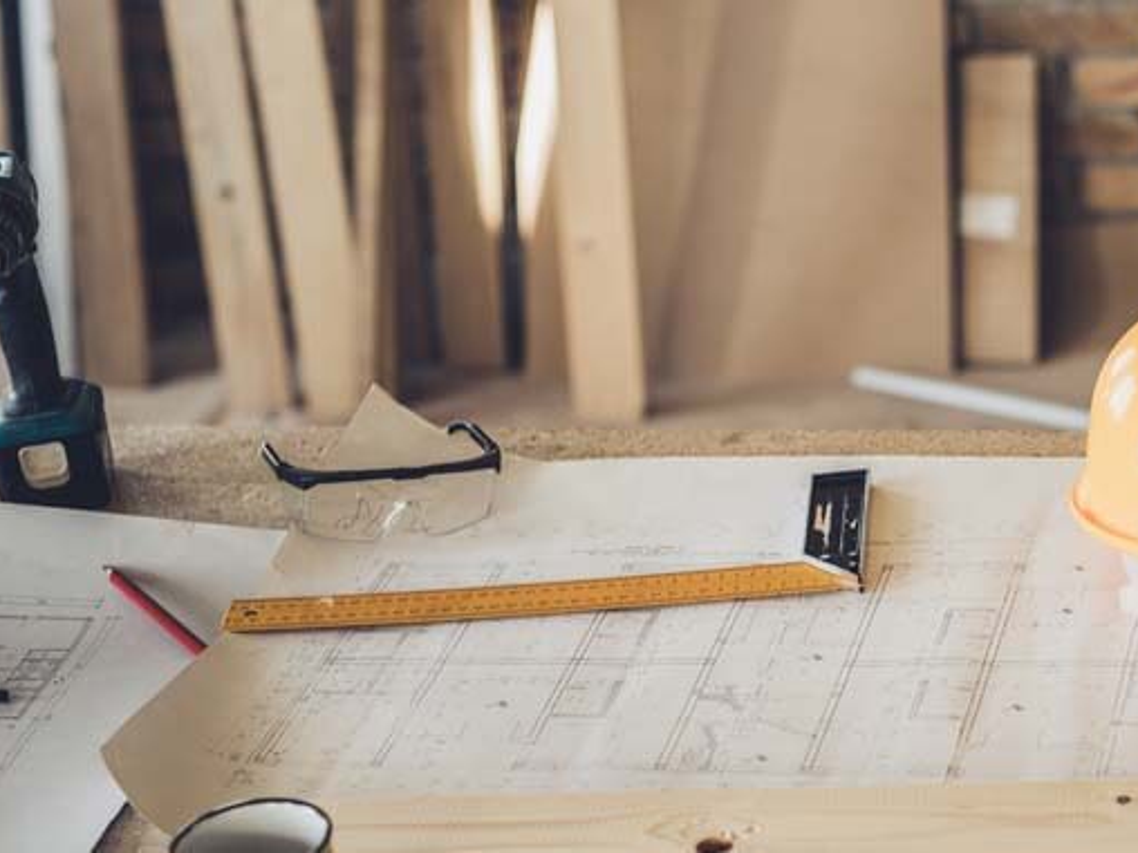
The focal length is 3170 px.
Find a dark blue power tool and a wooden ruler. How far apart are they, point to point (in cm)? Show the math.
Dark blue power tool: pixel (41, 395), depth ≈ 212.1 cm
Wooden ruler: pixel (532, 596), depth ≈ 201.4 cm
Offset in the image plane ≈ 36.9 cm
Depth offset = 212.1 - 201.4 = 10.7 cm
Total distance = sqrt(offset in the image plane^2 + depth offset^2) = sqrt(36.9^2 + 10.7^2) = 38.4 cm
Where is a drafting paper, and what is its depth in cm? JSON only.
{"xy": [738, 675], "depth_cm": 191.5}
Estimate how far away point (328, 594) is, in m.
2.023
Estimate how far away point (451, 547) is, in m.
2.098
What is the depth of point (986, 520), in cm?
212.2
